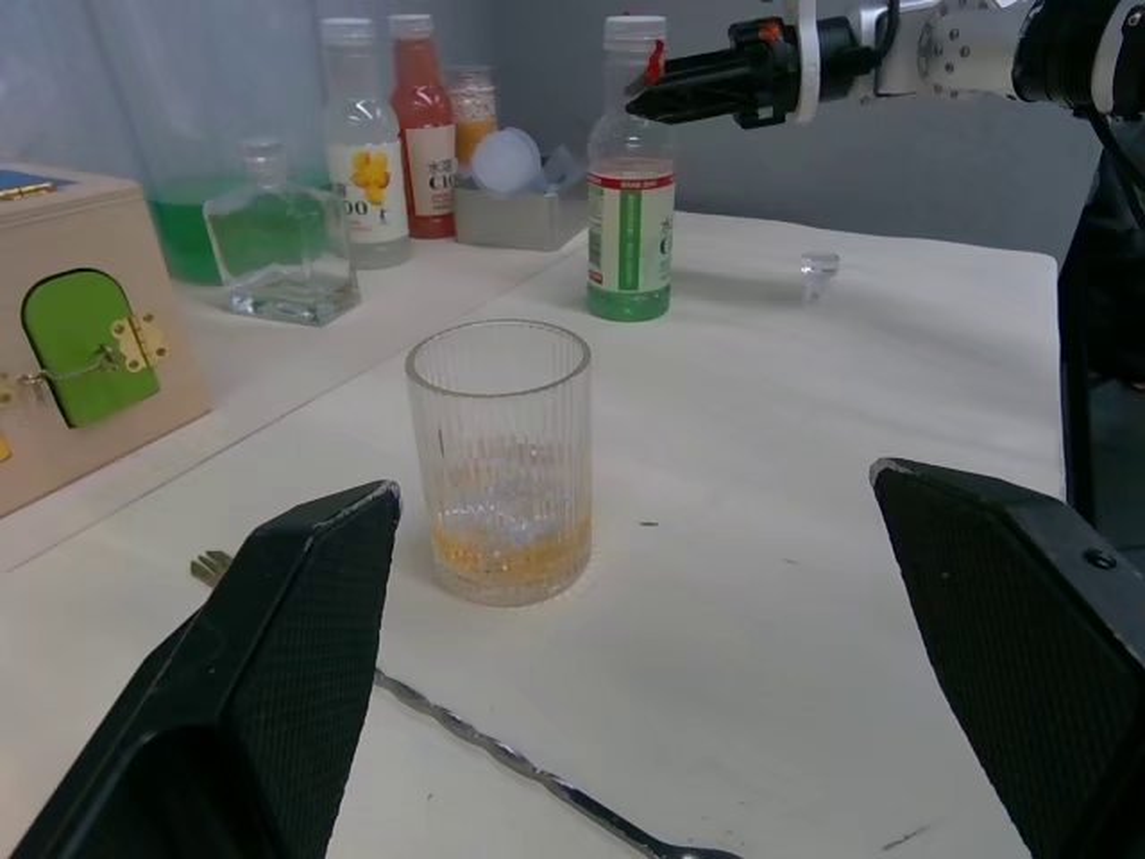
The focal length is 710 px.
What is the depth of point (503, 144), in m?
0.620
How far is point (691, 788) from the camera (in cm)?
21.0
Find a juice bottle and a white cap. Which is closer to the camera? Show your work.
Juice bottle: pixel (423, 108), depth ≈ 64.4 cm
White cap: pixel (627, 31), depth ≈ 43.1 cm
Depths: 43.1 < 64.4
Closer: white cap
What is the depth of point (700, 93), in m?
0.439
